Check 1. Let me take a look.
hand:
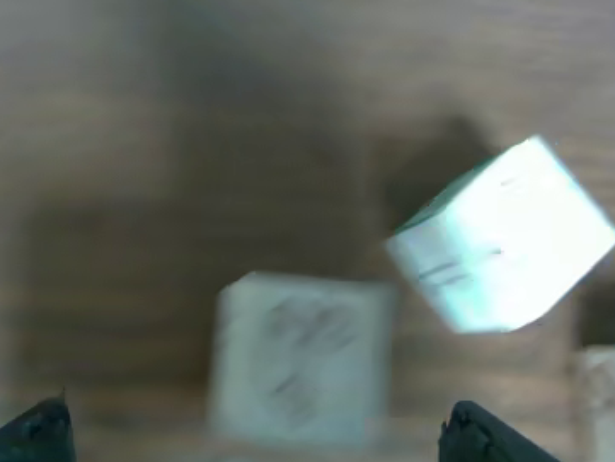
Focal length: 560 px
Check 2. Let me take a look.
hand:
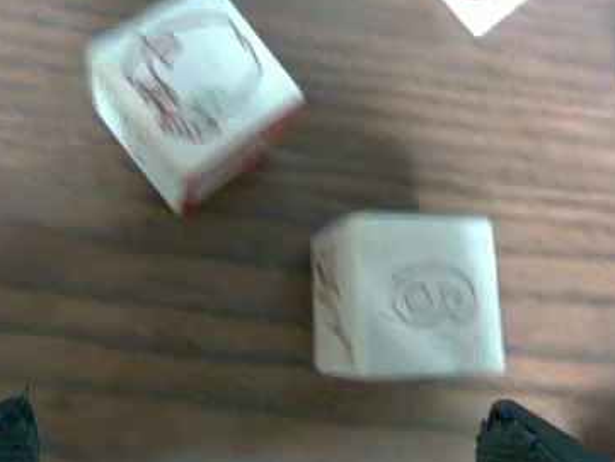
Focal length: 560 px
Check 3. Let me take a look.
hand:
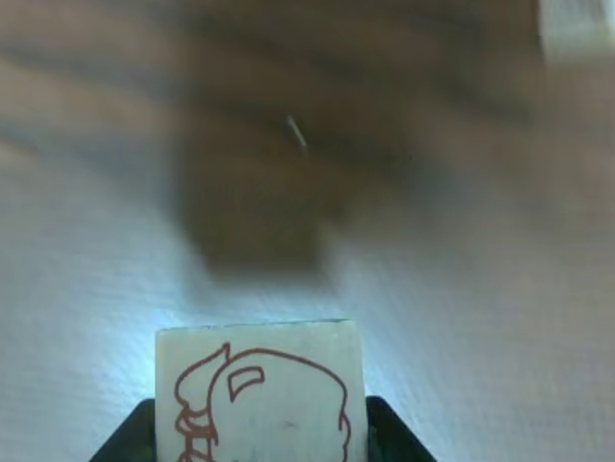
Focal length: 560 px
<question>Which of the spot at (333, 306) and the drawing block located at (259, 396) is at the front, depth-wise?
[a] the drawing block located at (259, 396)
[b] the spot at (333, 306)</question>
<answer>[a]</answer>
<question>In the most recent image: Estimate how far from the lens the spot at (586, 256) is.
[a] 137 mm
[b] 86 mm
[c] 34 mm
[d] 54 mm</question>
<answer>[a]</answer>
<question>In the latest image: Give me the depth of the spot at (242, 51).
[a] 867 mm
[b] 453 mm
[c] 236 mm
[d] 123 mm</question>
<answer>[d]</answer>
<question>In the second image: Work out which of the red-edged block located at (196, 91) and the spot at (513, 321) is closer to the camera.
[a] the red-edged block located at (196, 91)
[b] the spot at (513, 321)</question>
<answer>[a]</answer>
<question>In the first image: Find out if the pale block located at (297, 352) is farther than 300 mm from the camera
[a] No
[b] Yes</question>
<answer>[a]</answer>
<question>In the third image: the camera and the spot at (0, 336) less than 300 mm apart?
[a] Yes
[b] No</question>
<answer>[a]</answer>
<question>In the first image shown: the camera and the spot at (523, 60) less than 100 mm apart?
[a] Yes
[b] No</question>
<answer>[b]</answer>
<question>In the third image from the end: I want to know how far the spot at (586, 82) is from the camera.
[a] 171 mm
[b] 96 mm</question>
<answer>[a]</answer>
